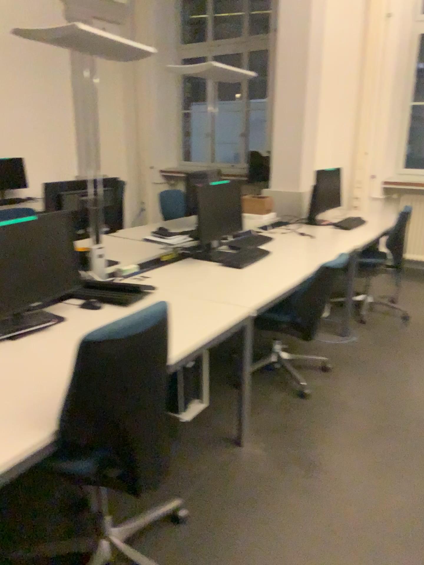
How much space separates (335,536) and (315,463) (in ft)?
1.37

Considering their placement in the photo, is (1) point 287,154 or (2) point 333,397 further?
(1) point 287,154

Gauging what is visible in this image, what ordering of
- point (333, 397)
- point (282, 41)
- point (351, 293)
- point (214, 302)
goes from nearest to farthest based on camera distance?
point (214, 302) → point (333, 397) → point (351, 293) → point (282, 41)

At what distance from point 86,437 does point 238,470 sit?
101 centimetres

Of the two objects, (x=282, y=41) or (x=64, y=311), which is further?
(x=282, y=41)

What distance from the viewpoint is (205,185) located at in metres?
3.06

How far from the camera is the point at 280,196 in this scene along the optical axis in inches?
185

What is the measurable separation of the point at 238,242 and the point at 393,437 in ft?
5.30

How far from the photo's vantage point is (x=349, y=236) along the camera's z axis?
3.65 metres

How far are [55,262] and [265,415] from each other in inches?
54.9

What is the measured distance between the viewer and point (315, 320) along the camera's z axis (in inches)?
147

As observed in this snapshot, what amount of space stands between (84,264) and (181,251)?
0.66 metres

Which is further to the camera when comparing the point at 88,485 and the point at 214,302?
the point at 214,302

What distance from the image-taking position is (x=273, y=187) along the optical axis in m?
4.79

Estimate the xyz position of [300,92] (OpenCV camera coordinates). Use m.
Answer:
(0.87, -1.79, 4.53)

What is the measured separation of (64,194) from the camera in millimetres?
2602

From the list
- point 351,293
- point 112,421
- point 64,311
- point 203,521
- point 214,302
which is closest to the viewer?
point 112,421

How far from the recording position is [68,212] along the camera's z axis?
231 centimetres

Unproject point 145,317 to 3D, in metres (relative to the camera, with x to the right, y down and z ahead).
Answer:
(-0.19, 0.12, 1.34)

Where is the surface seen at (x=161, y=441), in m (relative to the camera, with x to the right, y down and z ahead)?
(-0.25, 0.83, 2.33)

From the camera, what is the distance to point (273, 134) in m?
4.68

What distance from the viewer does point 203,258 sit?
2.96 m

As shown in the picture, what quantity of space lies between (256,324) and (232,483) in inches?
54.6
